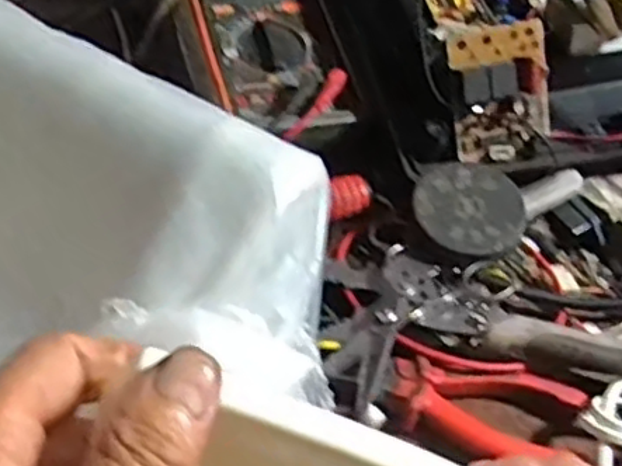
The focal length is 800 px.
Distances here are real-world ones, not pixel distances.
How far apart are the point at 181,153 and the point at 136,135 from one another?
0.02 meters

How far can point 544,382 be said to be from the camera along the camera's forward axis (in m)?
0.38

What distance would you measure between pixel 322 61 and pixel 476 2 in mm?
101

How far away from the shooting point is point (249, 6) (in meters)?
0.52

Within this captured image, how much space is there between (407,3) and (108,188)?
252mm

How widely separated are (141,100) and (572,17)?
28.2 centimetres

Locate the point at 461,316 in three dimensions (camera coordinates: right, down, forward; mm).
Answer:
(72, 40, 388)

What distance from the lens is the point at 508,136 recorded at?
479 millimetres

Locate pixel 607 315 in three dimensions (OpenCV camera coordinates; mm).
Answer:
(155, 43, 424)

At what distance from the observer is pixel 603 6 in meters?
0.46

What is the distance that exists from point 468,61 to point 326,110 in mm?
87

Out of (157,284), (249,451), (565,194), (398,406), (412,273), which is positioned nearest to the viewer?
(249,451)

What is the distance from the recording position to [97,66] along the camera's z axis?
0.33 m

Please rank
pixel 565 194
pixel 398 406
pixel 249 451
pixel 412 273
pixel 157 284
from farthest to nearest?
1. pixel 565 194
2. pixel 412 273
3. pixel 398 406
4. pixel 157 284
5. pixel 249 451

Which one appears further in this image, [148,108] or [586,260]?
[586,260]

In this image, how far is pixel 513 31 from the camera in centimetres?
46.3

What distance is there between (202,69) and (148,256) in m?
0.20

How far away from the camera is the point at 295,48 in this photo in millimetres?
512

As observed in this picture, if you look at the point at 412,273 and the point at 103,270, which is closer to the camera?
the point at 103,270

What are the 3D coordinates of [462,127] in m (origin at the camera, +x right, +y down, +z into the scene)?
(0.089, -0.063, 0.472)

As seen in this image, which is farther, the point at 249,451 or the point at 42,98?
the point at 42,98

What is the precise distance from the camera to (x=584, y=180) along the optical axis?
1.542ft

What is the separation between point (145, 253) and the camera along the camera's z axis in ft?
1.01
